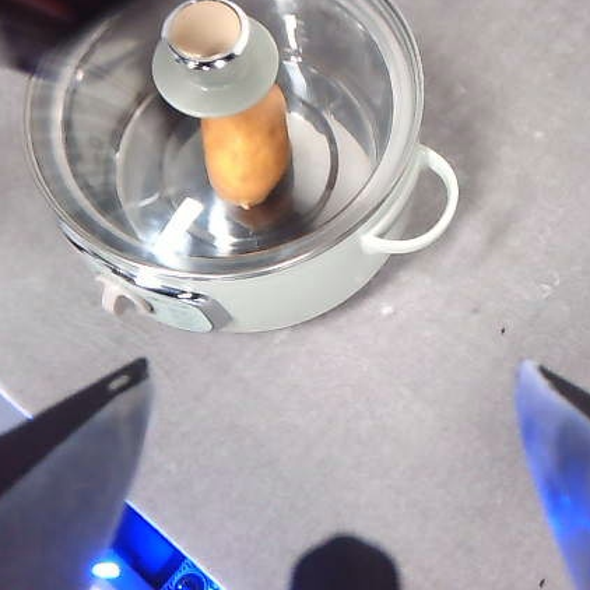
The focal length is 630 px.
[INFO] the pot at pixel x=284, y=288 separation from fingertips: 24.2cm
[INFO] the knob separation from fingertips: 24.1cm
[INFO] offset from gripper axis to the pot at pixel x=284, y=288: 3.0cm to the left, 8.3cm down
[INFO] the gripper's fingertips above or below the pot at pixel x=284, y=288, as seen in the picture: below
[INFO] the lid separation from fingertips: 34.0cm
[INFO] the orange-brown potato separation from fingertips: 29.5cm
